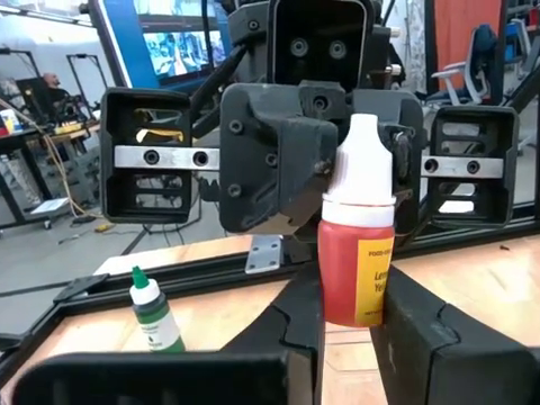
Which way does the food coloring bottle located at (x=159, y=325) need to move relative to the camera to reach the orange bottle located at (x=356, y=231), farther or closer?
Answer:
closer
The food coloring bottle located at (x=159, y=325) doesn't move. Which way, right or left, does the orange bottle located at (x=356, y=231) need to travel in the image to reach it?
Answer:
left
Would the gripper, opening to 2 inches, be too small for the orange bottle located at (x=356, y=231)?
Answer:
no
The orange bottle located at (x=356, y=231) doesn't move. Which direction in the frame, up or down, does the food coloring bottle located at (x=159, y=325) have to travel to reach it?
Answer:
up
